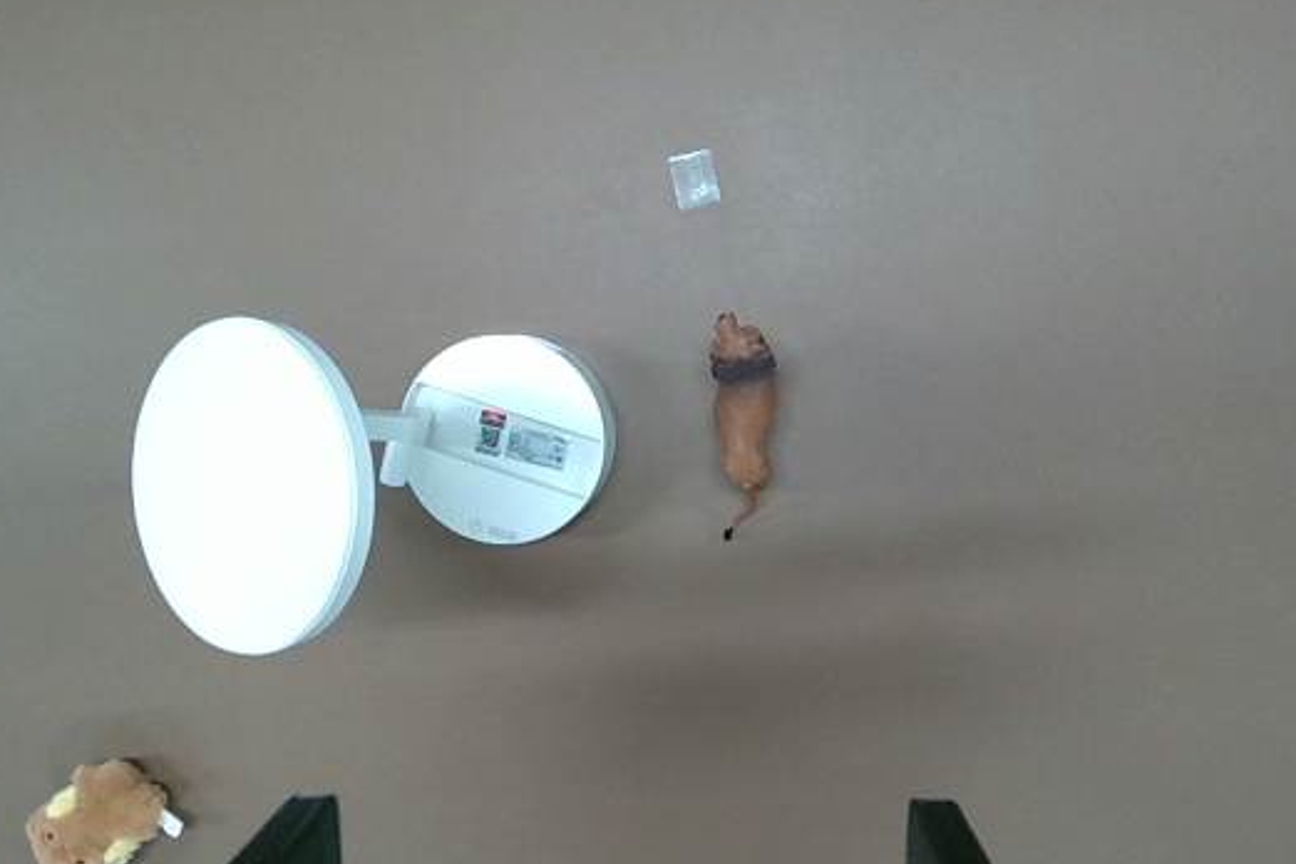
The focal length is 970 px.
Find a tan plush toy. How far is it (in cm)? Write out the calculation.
Location: (100, 823)
Edges: (64, 790), (132, 854)
Span in pixels = sqrt((132 - 64)^2 + (854 - 790)^2) = 93 px
Actual span ≈ 5.8 cm
Depth = focal length * actual span / span in pixels = 970 * 5.8 / 93 = 60.5 cm
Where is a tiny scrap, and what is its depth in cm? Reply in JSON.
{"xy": [696, 180], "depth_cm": 54.1}
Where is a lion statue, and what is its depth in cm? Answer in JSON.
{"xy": [748, 418], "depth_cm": 50.6}
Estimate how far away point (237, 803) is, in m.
0.61
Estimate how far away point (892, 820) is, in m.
0.57
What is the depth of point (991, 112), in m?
0.52
